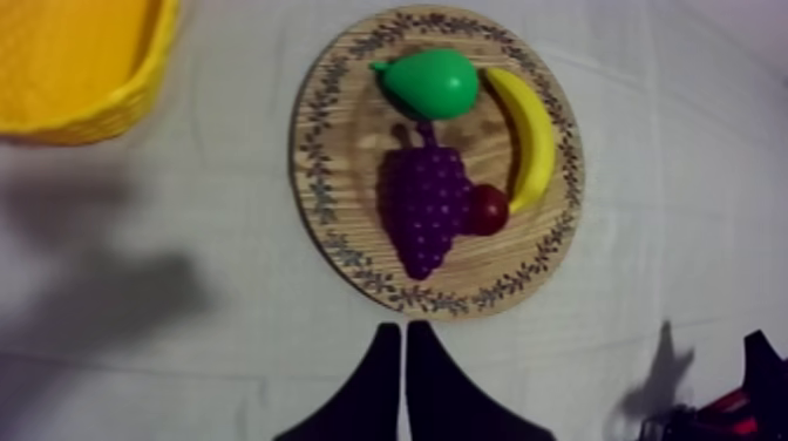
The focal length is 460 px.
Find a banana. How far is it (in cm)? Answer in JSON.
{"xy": [521, 100], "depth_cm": 44.7}
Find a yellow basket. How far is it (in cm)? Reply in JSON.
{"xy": [83, 46], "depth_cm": 33.9}
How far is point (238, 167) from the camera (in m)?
0.390
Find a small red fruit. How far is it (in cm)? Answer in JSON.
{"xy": [488, 216], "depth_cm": 41.5}
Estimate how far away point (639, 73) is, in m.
0.579
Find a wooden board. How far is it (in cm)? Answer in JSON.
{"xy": [496, 269], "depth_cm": 45.2}
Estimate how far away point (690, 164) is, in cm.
59.4
